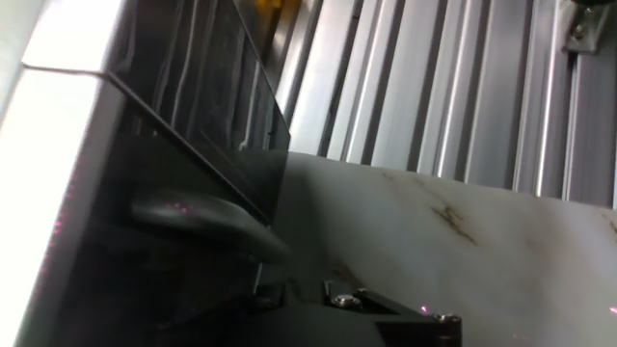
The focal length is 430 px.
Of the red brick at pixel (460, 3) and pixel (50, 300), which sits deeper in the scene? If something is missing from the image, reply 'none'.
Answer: none
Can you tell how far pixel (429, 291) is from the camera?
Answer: 34.5 cm
